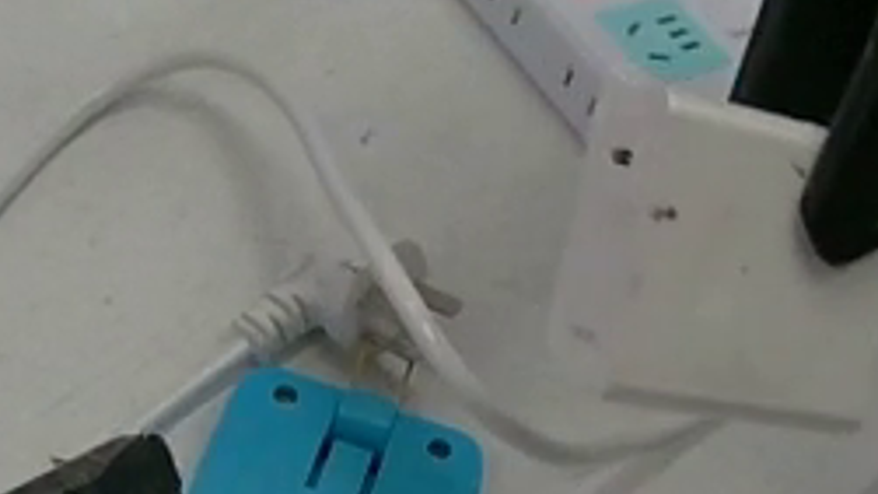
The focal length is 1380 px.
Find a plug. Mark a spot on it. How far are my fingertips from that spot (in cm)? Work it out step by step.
Where the fingertips would meet: pixel (546, 472), depth ≈ 14.9 cm
Plug: pixel (732, 264), depth ≈ 24.0 cm
Forward = object depth - fingertip depth = 24.0 - 14.9 = 9.1 cm
Right of the fingertips ≈ 2.9 cm
Down from the fingertips ≈ -2.6 cm
Distance = √(forward² + right² + down²) = √(9.1² + 2.9² + (-2.6)²) = 9.9 cm
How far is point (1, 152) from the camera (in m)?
0.370
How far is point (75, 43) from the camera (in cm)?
40.0
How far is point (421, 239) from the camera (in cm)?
39.9
